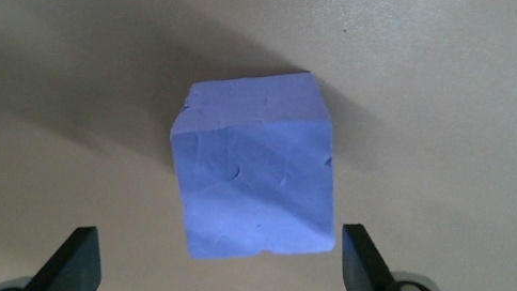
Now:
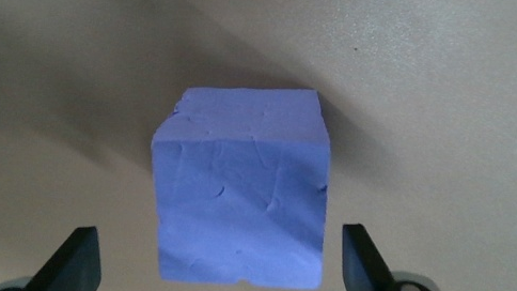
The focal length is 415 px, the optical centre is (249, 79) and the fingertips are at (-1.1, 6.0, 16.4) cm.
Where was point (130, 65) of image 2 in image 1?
[135, 66]
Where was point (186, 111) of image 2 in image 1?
[196, 105]
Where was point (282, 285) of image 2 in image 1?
[301, 251]
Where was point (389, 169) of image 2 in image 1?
[386, 137]
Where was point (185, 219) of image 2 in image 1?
[207, 201]
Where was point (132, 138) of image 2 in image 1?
[140, 132]
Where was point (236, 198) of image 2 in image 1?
[251, 177]
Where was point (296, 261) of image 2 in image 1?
[311, 228]
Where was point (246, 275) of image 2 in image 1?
[267, 245]
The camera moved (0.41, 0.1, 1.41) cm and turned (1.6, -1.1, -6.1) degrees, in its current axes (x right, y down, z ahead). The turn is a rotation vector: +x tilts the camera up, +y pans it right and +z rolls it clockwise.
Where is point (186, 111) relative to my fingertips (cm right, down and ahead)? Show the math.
In image 1: (196, 105)
Lens distortion: small
Corrected for the turn = (196, 105) rotated by (-1.6, 1.1, 6.1) degrees = (201, 111)
Disparity in x = 201 - 186 = 15 px
Pixels from centre = 201 - 249 = -48 px
Depth = (focal length × move right - pixels from centre × move ahead) / disparity = (415 × 0.41 - (-48) × 1.41) / 15 = (170.15 - (-67.68)) / 15 = 237.83 / 15 = 15.9 cm
Right of the camera = (x - centre x) × depth / focal length = (186 - 249) × 15.9 / 415 = -2.4 cm
Down from the camera = (y - centre y) × depth / focal length = (111 - 79) × 15.9 / 415 = 1.2 cm
Offset = (right, down, depth) - fingertips = (-2.4, 1.2, 15.9) - (-1.1, 6.0, 16.4) = (-1.3, -4.8, -0.5) cm
Between the fingers? no
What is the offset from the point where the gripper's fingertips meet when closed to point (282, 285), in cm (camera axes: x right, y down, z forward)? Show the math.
In image 1: (301, 251)
Lens distortion: small
Corrected for the turn = (301, 251) rotated by (-1.6, 1.1, 6.1) degrees = (290, 270)
Disparity in y = 270 - 285 = -15 px
Pixels from centre = 270 - 79 = 191 px
Depth = (focal length × move down - pixels from centre × move ahead) / disparity = (415 × 0.1 - 191 × 1.41) / (-15) = (41.5 - 269.31) / (-15) = -227.81 / (-15) = 15.2 cm
Right of the camera = (x - centre x) × depth / focal length = (282 - 249) × 15.2 / 415 = 1.2 cm
Down from the camera = (y - centre y) × depth / focal length = (285 - 79) × 15.2 / 415 = 7.5 cm
Offset = (right, down, depth) - fingertips = (1.2, 7.5, 15.2) - (-1.1, 6.0, 16.4) = (2.3, 1.5, -1.2) cm
Between the fingers? maybe
